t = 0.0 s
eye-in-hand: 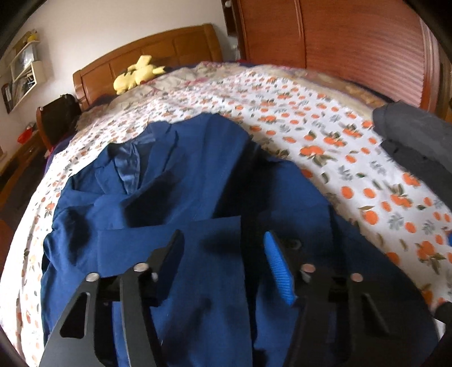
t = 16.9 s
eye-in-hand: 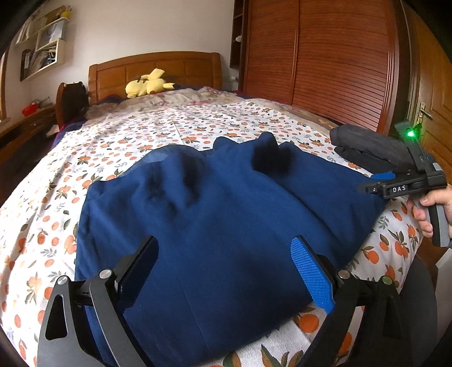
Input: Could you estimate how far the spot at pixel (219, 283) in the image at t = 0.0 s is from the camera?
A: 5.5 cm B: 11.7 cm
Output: B
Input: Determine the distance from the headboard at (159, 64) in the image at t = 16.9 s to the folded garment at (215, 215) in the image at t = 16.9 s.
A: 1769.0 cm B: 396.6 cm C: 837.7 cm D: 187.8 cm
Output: D
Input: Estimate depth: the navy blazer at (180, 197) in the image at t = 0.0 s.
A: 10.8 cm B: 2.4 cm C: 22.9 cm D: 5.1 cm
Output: C
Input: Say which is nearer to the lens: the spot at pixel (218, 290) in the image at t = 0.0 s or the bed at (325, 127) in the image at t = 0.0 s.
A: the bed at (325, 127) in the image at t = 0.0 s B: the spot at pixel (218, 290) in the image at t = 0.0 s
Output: B
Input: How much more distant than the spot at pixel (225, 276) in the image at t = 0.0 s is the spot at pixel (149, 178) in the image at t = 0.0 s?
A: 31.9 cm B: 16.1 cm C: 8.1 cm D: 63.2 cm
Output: B
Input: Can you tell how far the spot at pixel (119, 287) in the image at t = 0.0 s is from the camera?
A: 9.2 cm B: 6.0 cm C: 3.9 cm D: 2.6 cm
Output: B
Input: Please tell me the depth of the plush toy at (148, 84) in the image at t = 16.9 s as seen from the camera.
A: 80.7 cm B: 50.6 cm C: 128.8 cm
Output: C
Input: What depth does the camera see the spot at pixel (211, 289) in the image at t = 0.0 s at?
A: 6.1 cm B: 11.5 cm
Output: B
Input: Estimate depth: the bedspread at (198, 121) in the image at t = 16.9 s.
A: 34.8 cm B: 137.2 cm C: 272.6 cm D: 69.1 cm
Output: D
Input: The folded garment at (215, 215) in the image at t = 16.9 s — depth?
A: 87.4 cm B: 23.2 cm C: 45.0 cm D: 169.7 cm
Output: B
